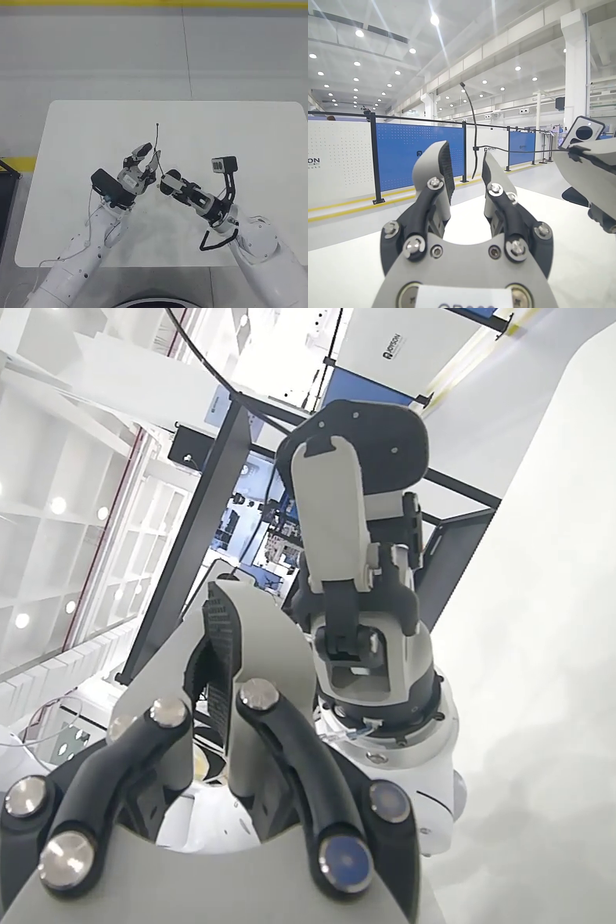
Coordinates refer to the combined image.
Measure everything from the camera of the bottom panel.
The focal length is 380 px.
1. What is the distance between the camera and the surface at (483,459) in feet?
6.7 feet
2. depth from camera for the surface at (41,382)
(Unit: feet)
7.3 feet
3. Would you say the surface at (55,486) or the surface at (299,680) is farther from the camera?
the surface at (55,486)
